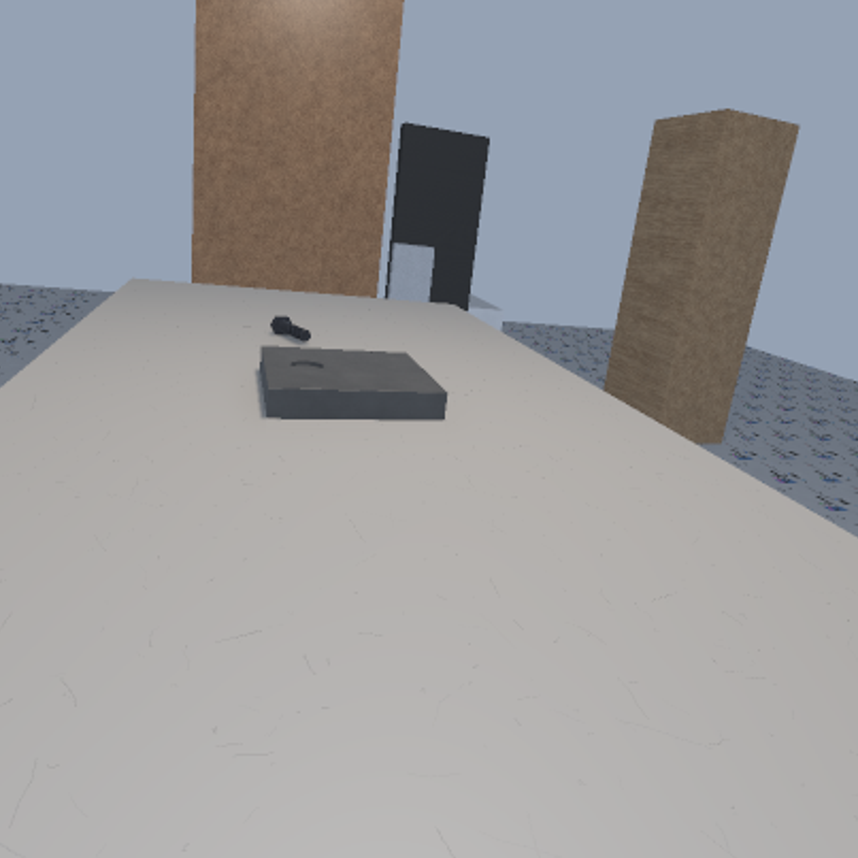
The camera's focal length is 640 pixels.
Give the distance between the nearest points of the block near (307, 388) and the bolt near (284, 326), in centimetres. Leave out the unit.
16
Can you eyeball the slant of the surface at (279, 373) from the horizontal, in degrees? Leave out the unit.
0
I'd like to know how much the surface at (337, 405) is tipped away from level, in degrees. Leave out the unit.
90
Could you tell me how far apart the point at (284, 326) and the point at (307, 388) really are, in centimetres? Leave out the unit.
40
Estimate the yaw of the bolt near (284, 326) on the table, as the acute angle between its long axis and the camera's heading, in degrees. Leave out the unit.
42
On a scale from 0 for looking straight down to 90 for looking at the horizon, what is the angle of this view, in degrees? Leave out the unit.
71
